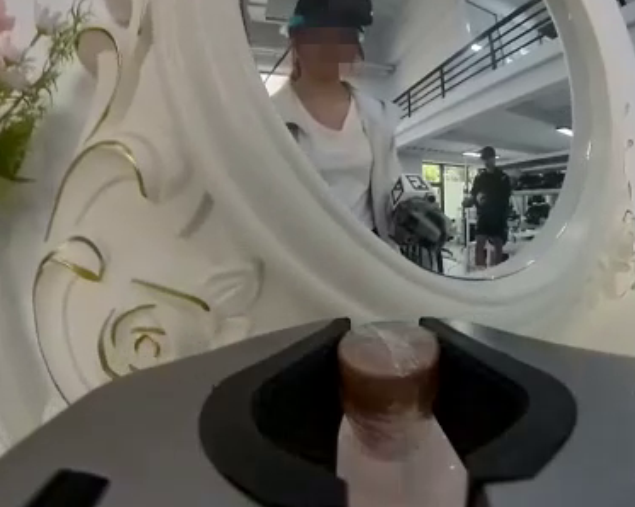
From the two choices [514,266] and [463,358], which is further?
[514,266]

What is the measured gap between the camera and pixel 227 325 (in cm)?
13.8

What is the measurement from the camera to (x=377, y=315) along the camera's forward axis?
14.0 cm

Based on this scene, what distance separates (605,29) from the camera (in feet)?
0.434

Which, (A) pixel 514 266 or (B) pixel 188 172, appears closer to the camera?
(B) pixel 188 172

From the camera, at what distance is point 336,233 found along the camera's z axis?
0.128 meters

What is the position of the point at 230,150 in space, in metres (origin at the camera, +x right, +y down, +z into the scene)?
(-0.042, -0.045, 0.114)

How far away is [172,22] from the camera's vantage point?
95 millimetres

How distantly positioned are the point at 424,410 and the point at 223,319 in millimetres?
101

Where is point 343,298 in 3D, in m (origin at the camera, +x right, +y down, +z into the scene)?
(0.013, 0.023, 0.136)

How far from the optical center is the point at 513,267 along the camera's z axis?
0.195m

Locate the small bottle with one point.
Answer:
(397, 475)

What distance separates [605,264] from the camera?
0.204 m

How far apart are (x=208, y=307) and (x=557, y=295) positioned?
10.58 inches

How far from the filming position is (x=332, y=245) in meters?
0.128

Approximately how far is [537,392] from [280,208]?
11.6 centimetres

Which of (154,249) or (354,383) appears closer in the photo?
(354,383)

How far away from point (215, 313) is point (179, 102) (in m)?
0.103
